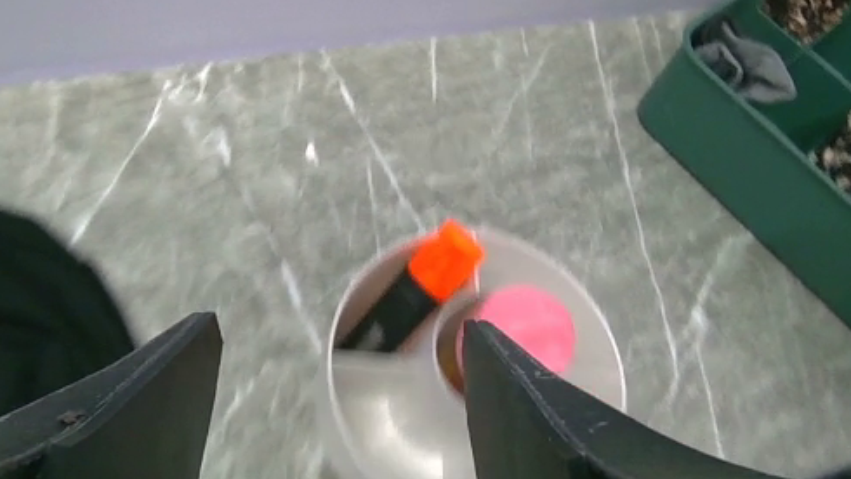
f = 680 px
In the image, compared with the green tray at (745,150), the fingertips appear lower.
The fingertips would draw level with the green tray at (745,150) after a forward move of 0.28 m.
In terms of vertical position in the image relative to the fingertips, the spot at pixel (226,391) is further down.
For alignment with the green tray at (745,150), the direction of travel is right.
